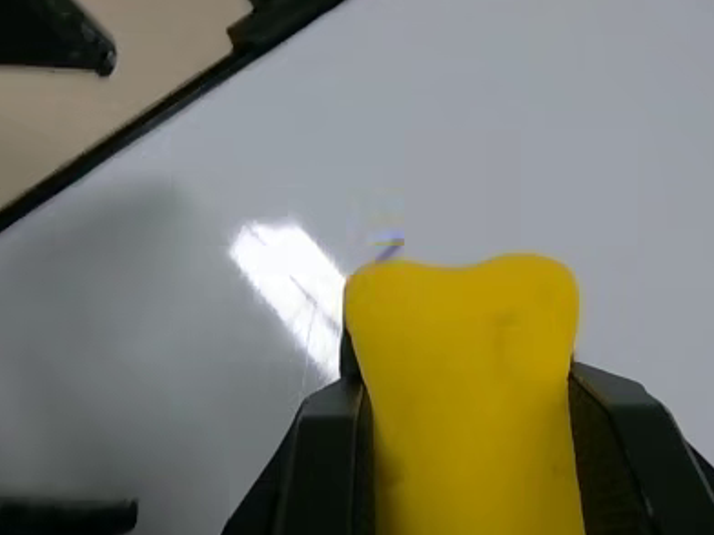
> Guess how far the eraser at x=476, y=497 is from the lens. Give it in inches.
about 3.3 inches
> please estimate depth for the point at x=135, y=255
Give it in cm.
about 13.1 centimeters
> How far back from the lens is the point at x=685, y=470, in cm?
about 6.7 centimeters
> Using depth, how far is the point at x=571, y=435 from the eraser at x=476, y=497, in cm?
about 1.5 centimeters
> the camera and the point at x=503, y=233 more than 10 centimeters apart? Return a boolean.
true
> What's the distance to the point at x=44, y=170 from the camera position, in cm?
about 13.9 centimeters
